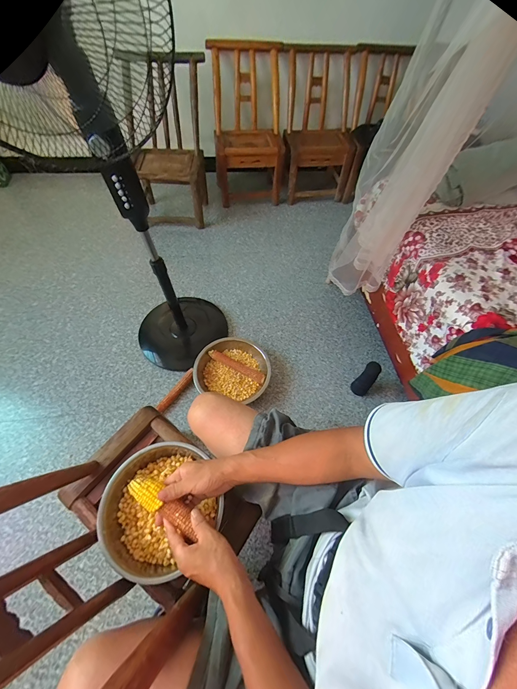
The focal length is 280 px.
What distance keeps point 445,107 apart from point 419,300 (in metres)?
0.49

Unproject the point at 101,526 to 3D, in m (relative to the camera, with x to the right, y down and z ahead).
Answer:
(-0.282, 0.326, 0.494)

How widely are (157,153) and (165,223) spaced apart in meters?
0.32

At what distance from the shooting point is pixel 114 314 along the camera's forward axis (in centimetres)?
119.5

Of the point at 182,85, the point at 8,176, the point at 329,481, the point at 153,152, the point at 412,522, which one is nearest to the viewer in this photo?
the point at 412,522

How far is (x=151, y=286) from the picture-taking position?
1.28m

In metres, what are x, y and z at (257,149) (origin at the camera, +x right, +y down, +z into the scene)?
(-0.003, -0.986, 1.396)

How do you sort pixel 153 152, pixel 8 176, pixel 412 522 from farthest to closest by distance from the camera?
pixel 8 176 → pixel 153 152 → pixel 412 522

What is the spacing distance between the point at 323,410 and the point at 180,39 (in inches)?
65.95

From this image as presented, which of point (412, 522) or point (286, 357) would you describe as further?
point (286, 357)

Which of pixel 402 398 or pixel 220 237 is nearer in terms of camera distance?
pixel 402 398

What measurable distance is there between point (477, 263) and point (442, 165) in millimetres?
282

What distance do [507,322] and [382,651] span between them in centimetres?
72.4

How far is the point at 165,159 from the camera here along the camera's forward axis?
1.34 meters

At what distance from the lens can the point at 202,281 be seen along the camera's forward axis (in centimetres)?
132.6

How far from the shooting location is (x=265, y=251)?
1441 mm

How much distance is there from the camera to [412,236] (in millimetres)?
837

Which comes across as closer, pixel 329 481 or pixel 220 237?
pixel 329 481

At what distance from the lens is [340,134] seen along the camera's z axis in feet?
4.73

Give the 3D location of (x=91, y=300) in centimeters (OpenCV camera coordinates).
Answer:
(-74.1, -19.6, 122.8)

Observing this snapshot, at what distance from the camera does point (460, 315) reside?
2.263 feet

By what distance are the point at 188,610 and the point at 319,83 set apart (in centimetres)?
198.6

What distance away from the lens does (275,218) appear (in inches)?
61.82
